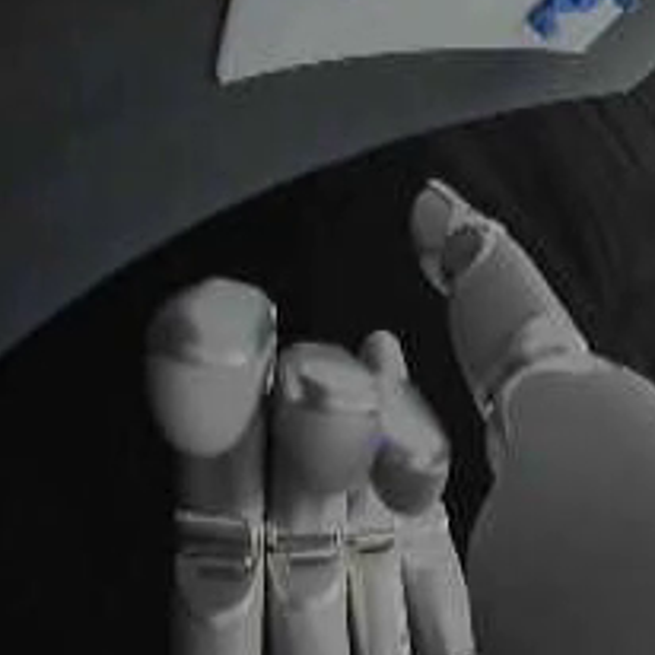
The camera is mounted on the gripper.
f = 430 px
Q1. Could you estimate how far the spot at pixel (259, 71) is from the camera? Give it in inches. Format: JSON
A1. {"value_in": 7.9}

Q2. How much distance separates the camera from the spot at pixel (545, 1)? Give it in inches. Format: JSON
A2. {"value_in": 10.0}

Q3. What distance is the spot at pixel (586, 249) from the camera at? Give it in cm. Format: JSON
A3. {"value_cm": 95.4}

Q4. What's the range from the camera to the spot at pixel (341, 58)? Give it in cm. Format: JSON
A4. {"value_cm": 23.3}

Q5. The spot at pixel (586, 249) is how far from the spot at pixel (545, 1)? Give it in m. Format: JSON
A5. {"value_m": 0.861}

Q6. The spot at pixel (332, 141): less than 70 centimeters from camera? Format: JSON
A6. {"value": true}

